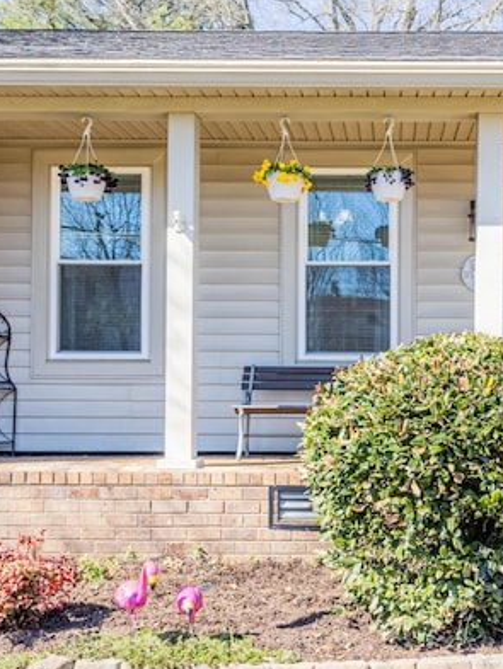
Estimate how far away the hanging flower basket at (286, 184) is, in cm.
505.9
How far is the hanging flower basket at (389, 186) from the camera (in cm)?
512.9
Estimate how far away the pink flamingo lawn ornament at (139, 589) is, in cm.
336.5
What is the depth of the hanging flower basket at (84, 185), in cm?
518.0
